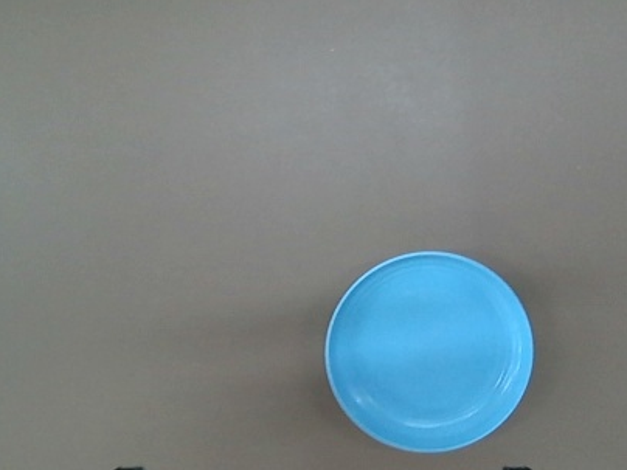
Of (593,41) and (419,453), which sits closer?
(593,41)

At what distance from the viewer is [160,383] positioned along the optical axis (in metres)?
0.619

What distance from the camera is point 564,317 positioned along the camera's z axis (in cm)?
57.0

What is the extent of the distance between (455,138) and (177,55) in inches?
10.84

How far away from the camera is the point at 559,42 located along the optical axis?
0.548 m

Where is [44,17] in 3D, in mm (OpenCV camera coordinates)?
(-254, -206, 597)

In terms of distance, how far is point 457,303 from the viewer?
573 millimetres

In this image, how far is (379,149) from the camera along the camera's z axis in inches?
22.63

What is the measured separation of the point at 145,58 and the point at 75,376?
1.067 ft

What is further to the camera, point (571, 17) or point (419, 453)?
point (419, 453)

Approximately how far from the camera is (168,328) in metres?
0.613

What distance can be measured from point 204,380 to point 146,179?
0.684 ft

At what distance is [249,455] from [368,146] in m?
0.335

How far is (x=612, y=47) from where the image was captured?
21.37 inches

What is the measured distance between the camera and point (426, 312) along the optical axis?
22.75 inches

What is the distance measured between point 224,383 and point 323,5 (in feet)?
1.250

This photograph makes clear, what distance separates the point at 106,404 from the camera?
0.627 m

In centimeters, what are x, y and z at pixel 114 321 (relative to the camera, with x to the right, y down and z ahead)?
(-19.9, 8.8, 61.8)

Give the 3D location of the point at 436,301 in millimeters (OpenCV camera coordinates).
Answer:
(120, 65, 575)

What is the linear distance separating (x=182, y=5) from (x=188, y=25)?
0.063 ft
